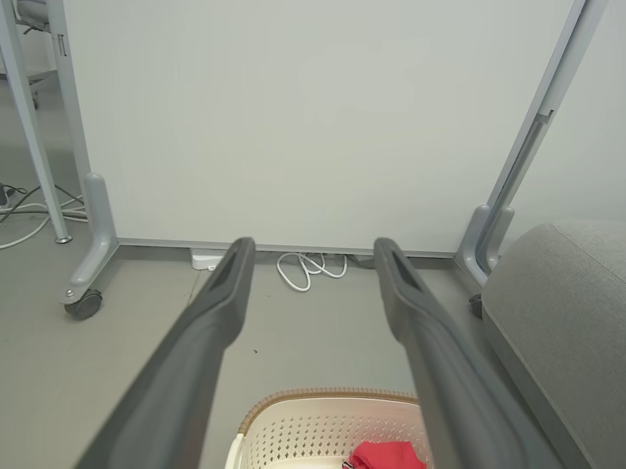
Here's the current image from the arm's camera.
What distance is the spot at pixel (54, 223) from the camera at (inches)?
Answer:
The spot at pixel (54, 223) sits about 33.7 inches away.
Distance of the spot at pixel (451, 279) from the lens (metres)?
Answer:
The camera is 0.949 metres from the spot at pixel (451, 279).
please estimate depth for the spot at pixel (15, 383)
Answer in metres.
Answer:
It's about 0.546 metres away.
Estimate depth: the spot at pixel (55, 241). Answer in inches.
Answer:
34.5 inches.
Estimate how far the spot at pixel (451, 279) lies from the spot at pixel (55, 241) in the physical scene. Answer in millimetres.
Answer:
About 1135 millimetres.
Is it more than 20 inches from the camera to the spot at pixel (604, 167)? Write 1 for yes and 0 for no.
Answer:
1
